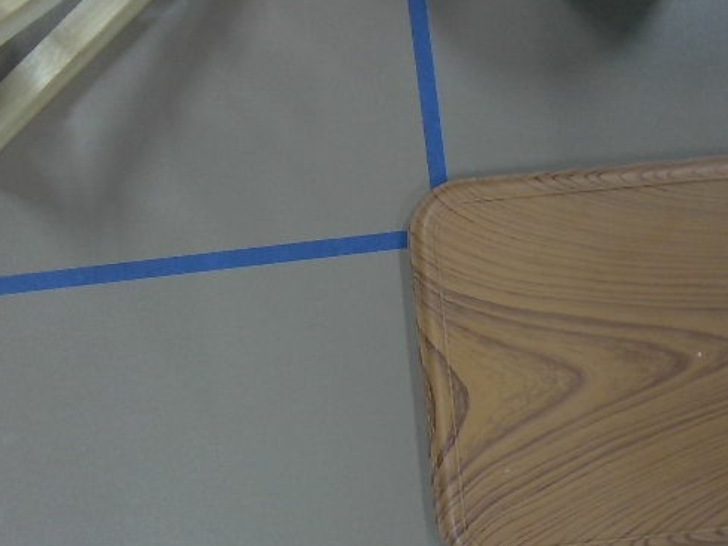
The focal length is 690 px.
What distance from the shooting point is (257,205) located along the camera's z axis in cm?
39.4

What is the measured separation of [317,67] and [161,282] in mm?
150

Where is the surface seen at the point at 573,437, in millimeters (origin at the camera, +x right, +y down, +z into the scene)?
(115, 91, 376)

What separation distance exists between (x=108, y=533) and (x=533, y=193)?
0.990 feet

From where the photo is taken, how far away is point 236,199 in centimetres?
39.4

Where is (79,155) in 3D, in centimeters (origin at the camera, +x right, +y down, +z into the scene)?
(-15.9, -6.6, 39.3)

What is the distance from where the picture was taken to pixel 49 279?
0.39 m

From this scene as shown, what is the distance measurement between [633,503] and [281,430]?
0.651 ft

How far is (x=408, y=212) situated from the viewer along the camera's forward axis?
395 mm

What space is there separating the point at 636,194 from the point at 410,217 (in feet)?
0.41

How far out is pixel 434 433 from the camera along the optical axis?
37.7 cm

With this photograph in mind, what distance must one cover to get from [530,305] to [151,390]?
216 mm

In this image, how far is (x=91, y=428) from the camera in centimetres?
38.5

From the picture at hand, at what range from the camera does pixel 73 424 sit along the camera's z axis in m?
0.39

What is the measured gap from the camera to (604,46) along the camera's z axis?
40.1 centimetres

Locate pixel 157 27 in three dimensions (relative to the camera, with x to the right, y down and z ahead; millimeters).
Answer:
(-117, -139, 398)

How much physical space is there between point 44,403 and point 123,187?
128 millimetres

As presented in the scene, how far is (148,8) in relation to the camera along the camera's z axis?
0.40 meters
